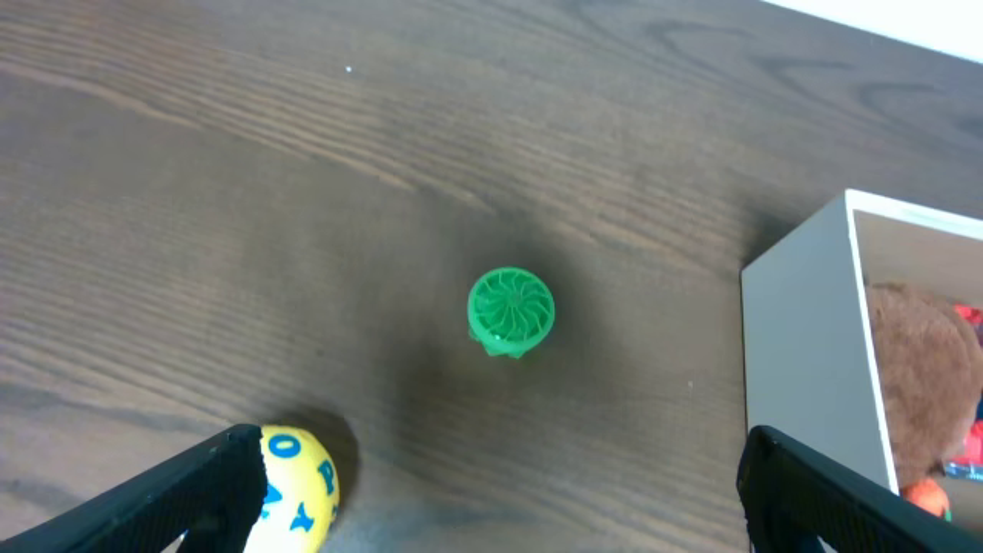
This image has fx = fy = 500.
(1) If the photo were cut vertically halfway between the green round toy at [510, 298] and the yellow ball, would the green round toy at [510, 298] be on the left or right piece?
Solution: Right
(2) Suppose the brown toy at [926, 346] leans over sideways onto the yellow ball. Which side of the brown toy at [926, 346] should be propped, left or right, camera's view?
Solution: Left
(3) If a vertical crop line were drawn between the brown toy at [926, 346] and the green round toy at [510, 298], which side, left or right, should you keep to retain the green round toy at [510, 298]?
Solution: Left
(4) If pixel size alone were used to judge real size, would that method underestimate or overestimate the yellow ball relative to the green round toy at [510, 298]?
Solution: Overestimate
